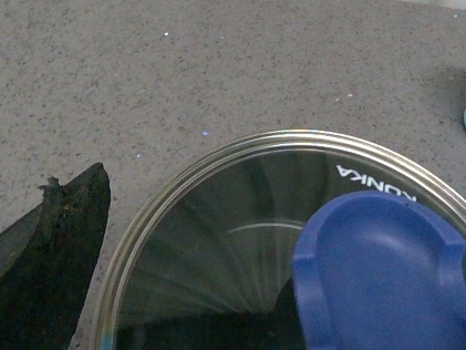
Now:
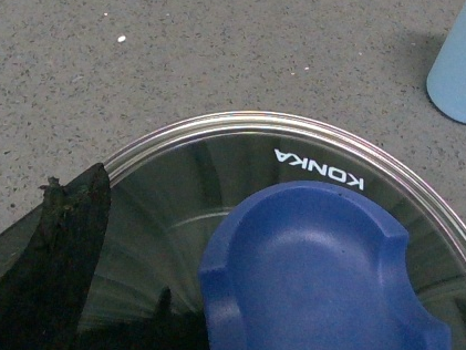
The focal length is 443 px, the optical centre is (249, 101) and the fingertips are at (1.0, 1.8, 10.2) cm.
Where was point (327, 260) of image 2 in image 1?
[395, 259]
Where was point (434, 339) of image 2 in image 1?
out of view
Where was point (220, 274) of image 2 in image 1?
[309, 262]
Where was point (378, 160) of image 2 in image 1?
[427, 181]
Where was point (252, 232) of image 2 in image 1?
[335, 229]
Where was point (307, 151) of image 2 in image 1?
[365, 169]
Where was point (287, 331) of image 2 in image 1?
[363, 316]
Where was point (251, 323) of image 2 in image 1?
[334, 307]
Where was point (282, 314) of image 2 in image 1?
[359, 301]
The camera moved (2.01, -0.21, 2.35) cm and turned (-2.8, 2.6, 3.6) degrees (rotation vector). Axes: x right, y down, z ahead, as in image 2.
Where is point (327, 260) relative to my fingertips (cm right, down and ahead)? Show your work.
In image 1: (395, 259)
Lens distortion: small
Corrected for the turn = (395, 259) rotated by (2.8, -2.6, -3.6) degrees = (380, 224)
Disparity in x = 380 - 327 = 53 px
Pixels from centre = 380 - 249 = 131 px
Depth = (focal length * move right - pixels from centre * move ahead) / disparity = (443 * 2.01 - 131 * 2.35) / 53 = (890.43 - 307.85) / 53 = 582.58 / 53 = 11.0 cm
Right of the camera = (x - centre x) * depth / focal length = (327 - 249) * 11.0 / 443 = 1.9 cm
Down from the camera = (y - centre y) * depth / focal length = (260 - 101) * 11.0 / 443 = 3.9 cm
Offset = (right, down, depth) - fingertips = (1.9, 3.9, 11.0) - (1.0, 1.8, 10.2) = (0.9, 2.1, 0.8) cm
Between the fingers? no
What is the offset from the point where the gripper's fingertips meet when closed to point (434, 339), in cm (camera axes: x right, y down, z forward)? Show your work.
In image 1: out of view, so can't triangulate
Depth by eye: about 9.7 cm
Right of the camera = (x - centre x) * depth / focal length = (434 - 249) * 9.7 / 443 = 4.1 cm
Down from the camera = (y - centre y) * depth / focal length = (339 - 101) * 9.7 / 443 = 5.2 cm
Offset = (right, down, depth) - fingertips = (4.1, 5.2, 9.7) - (1.0, 1.8, 10.2) = (3.1, 3.4, -0.5) cm
Between the fingers? no
